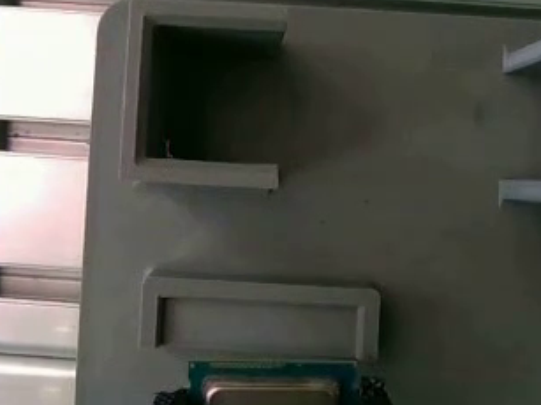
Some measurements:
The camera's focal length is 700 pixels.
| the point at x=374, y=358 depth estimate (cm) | 17.6 |
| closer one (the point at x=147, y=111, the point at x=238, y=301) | point at x=147, y=111 |
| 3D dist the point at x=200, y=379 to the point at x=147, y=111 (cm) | 5.8 |
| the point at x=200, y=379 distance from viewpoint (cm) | 15.2 |
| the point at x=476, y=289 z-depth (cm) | 18.8 |
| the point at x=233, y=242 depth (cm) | 18.4 |
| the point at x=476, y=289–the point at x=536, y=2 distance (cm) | 8.0 |
